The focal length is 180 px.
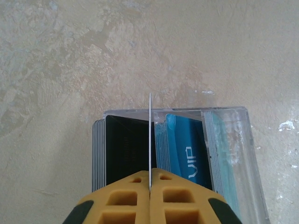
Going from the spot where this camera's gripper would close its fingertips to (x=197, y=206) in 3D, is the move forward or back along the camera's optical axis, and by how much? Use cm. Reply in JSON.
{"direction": "back", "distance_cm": 3.5}

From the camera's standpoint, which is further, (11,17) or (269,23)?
(11,17)

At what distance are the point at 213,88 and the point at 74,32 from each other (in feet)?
0.56

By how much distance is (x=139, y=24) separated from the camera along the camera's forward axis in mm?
211

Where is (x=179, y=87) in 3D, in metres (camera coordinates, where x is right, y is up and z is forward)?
(0.033, 0.023, 0.187)

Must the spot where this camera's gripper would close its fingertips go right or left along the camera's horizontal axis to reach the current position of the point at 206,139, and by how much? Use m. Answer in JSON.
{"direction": "right", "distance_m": 0.038}

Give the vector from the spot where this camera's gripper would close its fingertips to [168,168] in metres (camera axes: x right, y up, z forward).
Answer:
(0.012, -0.001, 0.017)

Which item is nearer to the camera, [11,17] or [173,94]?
[173,94]

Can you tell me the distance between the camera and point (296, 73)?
182 mm

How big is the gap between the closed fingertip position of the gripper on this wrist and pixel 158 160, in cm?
1.9

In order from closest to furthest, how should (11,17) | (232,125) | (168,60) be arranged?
(232,125) → (168,60) → (11,17)

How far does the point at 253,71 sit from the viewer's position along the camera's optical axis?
7.33 inches

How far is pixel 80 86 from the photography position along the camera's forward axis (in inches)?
7.70

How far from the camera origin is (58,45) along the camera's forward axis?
0.695ft

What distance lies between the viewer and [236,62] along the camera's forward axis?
7.47 inches

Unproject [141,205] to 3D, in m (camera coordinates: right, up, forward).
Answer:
(-0.002, -0.031, 0.060)

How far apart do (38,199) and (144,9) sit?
0.23 meters

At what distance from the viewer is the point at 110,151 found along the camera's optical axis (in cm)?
10.5

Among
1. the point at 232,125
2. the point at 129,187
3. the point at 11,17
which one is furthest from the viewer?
the point at 11,17

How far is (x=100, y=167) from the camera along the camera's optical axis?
0.10 metres

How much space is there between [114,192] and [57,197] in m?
0.13

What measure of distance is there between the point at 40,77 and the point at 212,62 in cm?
19.0

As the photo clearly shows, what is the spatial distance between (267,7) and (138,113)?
201mm

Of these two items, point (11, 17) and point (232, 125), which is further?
point (11, 17)

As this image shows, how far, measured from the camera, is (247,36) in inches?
7.75

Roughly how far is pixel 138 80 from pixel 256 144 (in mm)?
131

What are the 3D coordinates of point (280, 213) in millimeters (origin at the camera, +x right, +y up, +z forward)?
(111, -86, 152)
